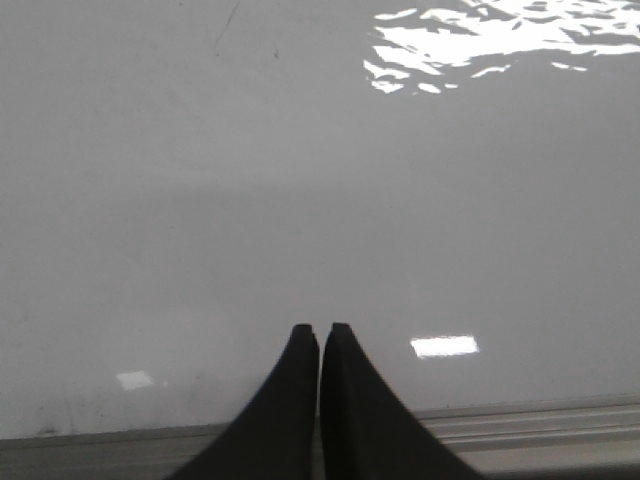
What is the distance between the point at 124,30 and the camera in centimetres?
18.3

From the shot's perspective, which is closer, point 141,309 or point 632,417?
point 632,417

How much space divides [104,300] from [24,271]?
3.1cm

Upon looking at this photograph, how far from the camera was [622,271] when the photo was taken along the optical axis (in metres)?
0.152

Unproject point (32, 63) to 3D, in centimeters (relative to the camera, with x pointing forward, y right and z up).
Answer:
(18.5, -10.7, 5.8)

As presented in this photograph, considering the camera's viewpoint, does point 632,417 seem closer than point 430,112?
Yes

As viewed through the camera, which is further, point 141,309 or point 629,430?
point 141,309

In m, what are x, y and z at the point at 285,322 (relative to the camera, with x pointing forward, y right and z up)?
(0.160, -0.011, -0.033)

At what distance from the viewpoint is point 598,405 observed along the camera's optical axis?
0.133 meters

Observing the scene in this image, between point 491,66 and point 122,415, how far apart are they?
16.4 centimetres

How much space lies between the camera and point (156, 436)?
147 mm

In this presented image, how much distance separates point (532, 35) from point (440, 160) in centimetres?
5.4

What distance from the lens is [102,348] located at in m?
0.164

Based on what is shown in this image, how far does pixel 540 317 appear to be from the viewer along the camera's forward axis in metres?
0.151

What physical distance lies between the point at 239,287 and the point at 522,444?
93 millimetres

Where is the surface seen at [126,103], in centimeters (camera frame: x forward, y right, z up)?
(17.9, -7.0, 4.2)

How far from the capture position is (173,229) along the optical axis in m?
0.170

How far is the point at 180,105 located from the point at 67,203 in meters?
0.053

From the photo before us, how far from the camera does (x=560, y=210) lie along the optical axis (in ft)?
0.517

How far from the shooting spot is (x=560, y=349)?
0.146 meters

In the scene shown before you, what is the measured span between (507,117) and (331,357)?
108 mm
